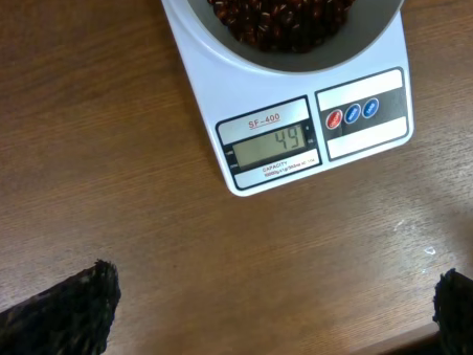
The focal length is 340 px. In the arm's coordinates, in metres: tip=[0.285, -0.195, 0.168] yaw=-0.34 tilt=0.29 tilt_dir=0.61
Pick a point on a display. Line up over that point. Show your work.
Display: at (276, 143)
Where the gripper would land: (245, 164)
Error right in the image ~ 0.023 m
Error up in the image ~ 0.016 m
Image right, in the arm's axes = (cos(yaw), sin(yaw)) = (cos(-0.34), sin(-0.34)) = (0.943, -0.333)
Image up, in the arm's axes = (-sin(yaw), cos(yaw)) = (0.333, 0.943)
Move = error right * image right + error up * image up = 0.023 * (0.943, -0.333) + 0.016 * (0.333, 0.943) = (0.027, 0.007) m
Target = tip + move = (0.285, -0.195) + (0.027, 0.007) = (0.312, -0.188) m
Distance to move = sqrt(0.027**2 + 0.007**2) = 0.028 m
Lined up already (within 0.02 m)? 0.028 >= 0.02, so no
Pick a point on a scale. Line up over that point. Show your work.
Scale: at (305, 112)
Where the gripper would land: (245, 164)
Error right in the image ~ 0.043 m
Error up in the image ~ 0.038 m
Image right, in the arm's axes = (cos(yaw), sin(yaw)) = (cos(-0.34), sin(-0.34)) = (0.943, -0.333)
Image up, in the arm's axes = (-sin(yaw), cos(yaw)) = (0.333, 0.943)
Move = error right * image right + error up * image up = 0.043 * (0.943, -0.333) + 0.038 * (0.333, 0.943) = (0.053, 0.022) m
Target = tip + move = (0.285, -0.195) + (0.053, 0.022) = (0.338, -0.173) m
Distance to move = sqrt(0.053**2 + 0.022**2) = 0.057 m
Lined up already (within 0.02 m)? 0.057 >= 0.02, so no
